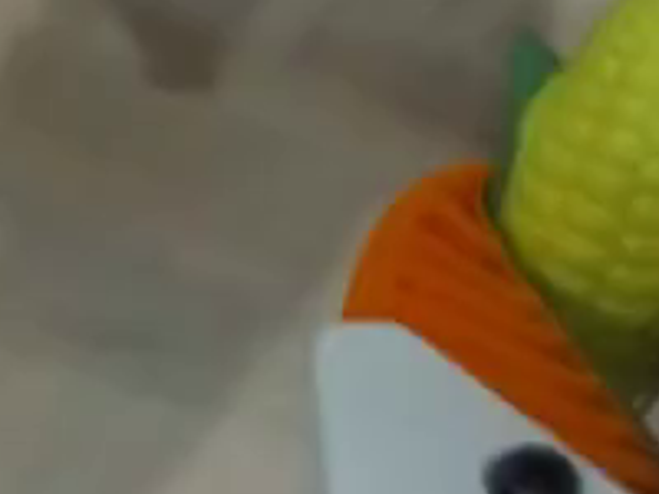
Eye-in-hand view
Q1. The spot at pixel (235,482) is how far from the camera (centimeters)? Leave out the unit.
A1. 32

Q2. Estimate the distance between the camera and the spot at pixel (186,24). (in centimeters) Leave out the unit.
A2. 26

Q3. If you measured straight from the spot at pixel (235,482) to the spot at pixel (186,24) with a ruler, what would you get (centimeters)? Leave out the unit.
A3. 12

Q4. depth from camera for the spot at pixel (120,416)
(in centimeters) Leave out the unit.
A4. 30

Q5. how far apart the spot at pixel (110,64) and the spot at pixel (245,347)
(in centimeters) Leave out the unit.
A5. 8

